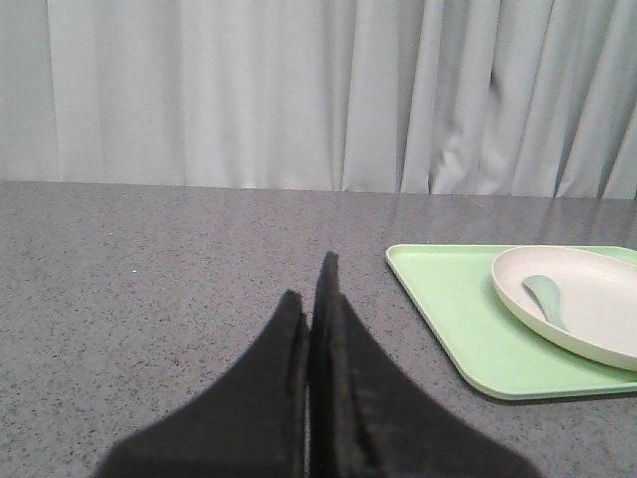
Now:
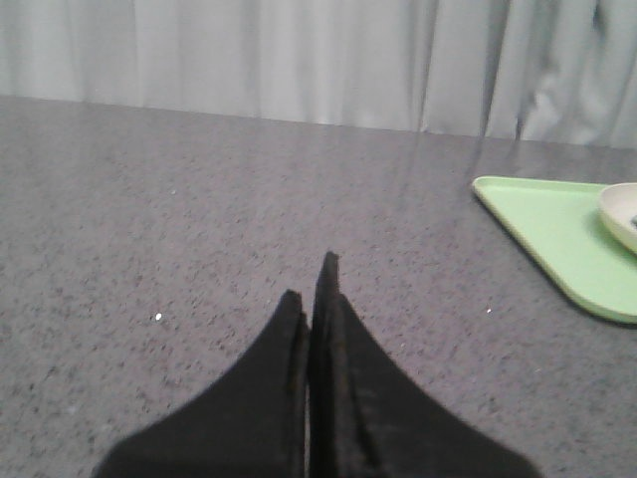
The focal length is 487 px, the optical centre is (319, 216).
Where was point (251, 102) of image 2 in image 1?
[176, 169]
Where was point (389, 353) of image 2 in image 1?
hidden
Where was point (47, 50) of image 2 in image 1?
out of view
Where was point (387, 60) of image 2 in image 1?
[306, 127]
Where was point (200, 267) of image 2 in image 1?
[120, 380]
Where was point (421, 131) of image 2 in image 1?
[342, 191]
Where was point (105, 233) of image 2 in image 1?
[22, 348]
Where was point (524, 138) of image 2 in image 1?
[435, 193]
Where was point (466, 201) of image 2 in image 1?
[380, 272]
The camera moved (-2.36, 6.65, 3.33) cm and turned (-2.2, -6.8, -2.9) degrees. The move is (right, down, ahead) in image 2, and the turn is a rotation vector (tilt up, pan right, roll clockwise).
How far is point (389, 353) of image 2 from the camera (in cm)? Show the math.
Match in image 1: hidden, so can't triangulate
Depth ≈ 29.8 cm
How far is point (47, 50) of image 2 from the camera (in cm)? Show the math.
Match in image 1: out of view, so can't triangulate
Depth ≈ 71.8 cm
